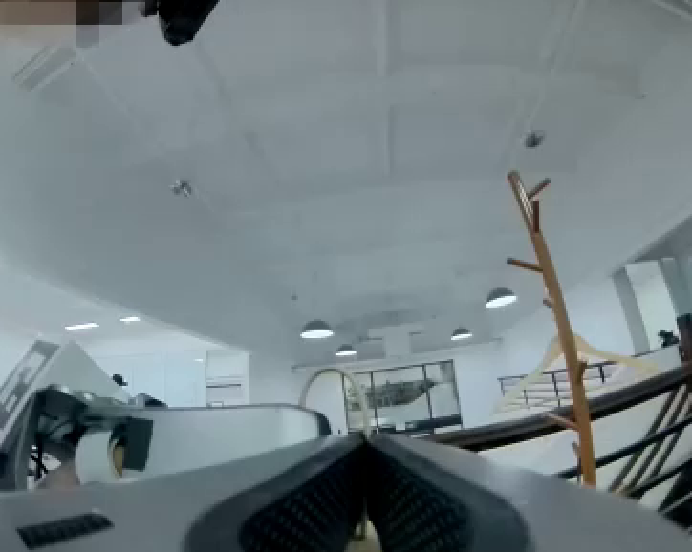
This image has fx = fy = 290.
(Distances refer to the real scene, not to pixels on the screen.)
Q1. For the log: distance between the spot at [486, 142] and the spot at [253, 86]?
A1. Roughly 246 cm

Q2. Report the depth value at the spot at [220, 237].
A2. Roughly 396 cm

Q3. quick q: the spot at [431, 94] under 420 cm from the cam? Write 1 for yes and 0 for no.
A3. 1

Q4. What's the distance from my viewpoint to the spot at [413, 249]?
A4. Roughly 452 cm

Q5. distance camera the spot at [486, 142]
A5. Roughly 288 cm

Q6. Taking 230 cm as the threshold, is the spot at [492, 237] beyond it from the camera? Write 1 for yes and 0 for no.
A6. 1

